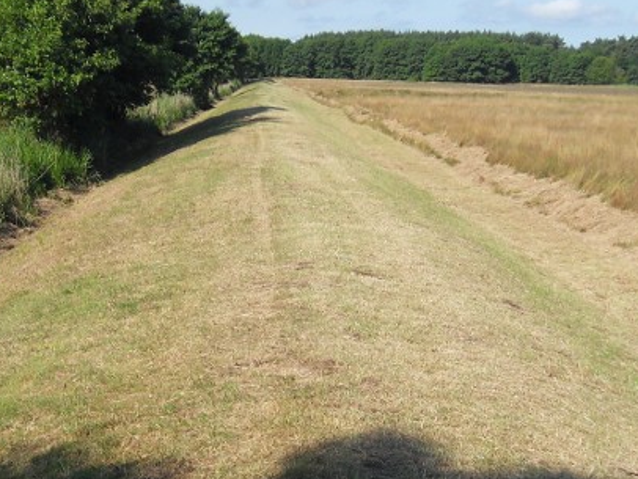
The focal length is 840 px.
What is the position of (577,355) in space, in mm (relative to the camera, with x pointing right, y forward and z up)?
(2324, 7635, -1060)

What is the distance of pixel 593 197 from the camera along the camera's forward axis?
17.3 metres

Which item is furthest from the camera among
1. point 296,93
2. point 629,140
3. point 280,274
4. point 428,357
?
point 296,93

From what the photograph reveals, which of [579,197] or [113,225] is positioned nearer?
[113,225]

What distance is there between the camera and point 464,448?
4.90 metres

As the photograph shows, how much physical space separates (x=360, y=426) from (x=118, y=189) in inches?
522

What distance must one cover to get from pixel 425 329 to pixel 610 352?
2.03 meters

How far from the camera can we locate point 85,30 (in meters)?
19.4

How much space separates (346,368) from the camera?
6.09 metres

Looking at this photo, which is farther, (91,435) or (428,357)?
(428,357)

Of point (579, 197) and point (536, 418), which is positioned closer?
point (536, 418)

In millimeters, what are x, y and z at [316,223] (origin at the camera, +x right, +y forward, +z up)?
(-42, 11633, 199)

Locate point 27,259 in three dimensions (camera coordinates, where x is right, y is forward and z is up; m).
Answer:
(-4.06, 11.52, -0.29)

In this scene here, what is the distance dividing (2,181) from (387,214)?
660 cm

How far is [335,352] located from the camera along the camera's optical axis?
640cm

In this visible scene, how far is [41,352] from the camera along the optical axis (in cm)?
705

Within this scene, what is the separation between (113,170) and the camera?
832 inches

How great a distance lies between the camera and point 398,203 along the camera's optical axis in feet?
49.4

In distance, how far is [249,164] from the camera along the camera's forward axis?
57.3 ft

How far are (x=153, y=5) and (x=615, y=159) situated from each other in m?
11.8

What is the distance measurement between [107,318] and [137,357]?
135 centimetres

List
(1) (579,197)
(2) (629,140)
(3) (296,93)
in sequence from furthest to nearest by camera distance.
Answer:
(3) (296,93), (2) (629,140), (1) (579,197)

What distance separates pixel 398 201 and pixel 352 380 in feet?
31.7
